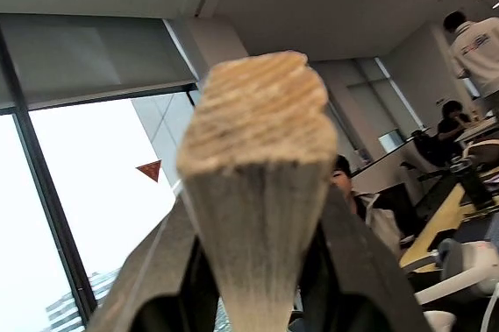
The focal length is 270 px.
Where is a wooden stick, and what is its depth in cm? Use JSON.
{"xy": [273, 195], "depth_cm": 5.7}
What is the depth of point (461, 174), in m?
1.069
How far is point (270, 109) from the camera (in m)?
0.061
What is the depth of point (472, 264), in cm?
55.1
